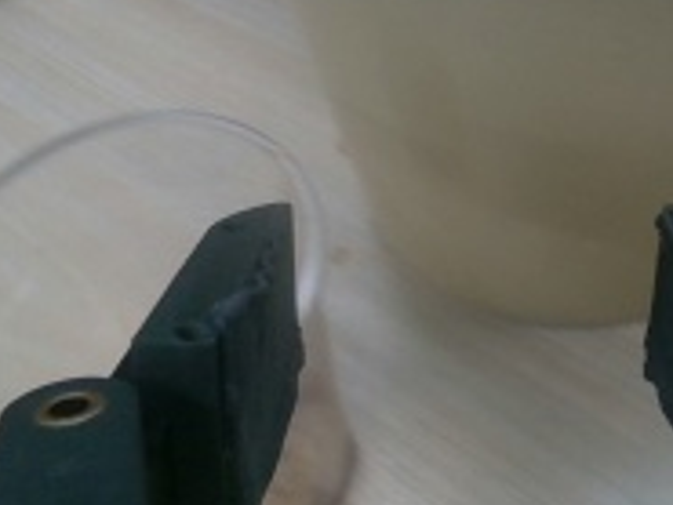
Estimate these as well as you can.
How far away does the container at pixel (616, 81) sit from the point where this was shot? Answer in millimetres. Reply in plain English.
139 millimetres or so.
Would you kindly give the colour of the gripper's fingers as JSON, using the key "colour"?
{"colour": "dark green-black"}
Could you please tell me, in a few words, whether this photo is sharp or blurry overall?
Rather blurry and soft
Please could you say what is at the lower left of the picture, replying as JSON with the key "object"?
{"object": "gripper finger"}
